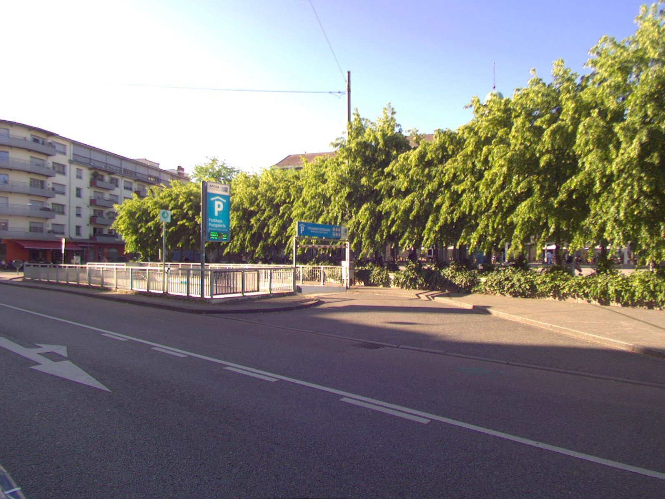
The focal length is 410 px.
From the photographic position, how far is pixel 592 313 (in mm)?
10967

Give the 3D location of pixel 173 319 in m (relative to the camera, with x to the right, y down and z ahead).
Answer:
(-4.10, 1.77, 10.48)

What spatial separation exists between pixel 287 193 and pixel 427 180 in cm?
1216

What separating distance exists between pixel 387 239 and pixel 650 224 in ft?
31.4

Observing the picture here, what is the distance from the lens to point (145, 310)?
42.2 feet

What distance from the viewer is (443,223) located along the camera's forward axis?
15.9 meters

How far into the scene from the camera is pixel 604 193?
38.3 feet

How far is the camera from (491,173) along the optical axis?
14380 mm

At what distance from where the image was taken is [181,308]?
1239 cm

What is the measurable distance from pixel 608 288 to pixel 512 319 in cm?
393

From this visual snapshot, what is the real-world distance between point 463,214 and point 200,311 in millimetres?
9799

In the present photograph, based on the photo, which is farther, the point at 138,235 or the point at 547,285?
the point at 138,235

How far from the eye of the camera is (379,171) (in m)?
19.3

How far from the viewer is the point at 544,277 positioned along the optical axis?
14.2 meters

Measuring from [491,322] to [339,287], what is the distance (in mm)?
10004

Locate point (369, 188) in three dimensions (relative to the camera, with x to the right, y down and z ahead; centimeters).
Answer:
(170, -274, 1950)

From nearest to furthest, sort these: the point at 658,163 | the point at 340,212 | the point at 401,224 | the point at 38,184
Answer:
1. the point at 658,163
2. the point at 401,224
3. the point at 340,212
4. the point at 38,184

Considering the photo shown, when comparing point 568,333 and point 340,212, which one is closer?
point 568,333

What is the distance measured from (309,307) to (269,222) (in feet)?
47.8

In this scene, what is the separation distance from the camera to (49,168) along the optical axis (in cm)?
5506

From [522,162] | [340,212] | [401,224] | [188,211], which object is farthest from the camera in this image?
[188,211]

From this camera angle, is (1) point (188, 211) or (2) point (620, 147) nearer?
(2) point (620, 147)

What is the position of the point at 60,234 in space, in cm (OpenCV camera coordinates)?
(-3897, -207, 5718)
